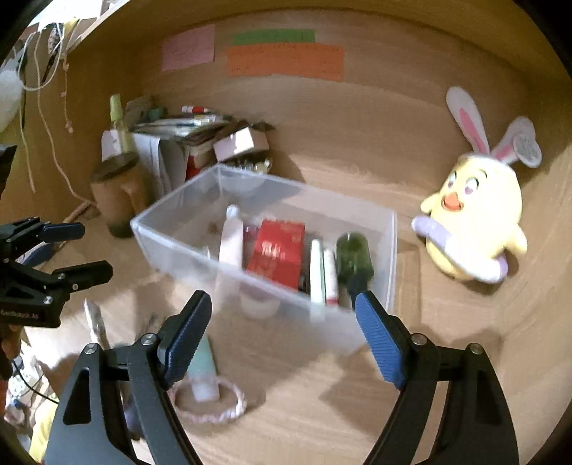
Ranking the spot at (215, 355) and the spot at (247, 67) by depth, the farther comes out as the spot at (247, 67).
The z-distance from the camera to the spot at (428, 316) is 212 mm.
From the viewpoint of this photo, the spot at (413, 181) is 327 mm away.
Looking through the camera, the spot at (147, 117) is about 387 mm away.
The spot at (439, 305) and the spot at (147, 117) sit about 650 mm from each other.
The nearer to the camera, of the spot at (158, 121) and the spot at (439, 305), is the spot at (439, 305).
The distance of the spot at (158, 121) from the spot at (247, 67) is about 195 mm.
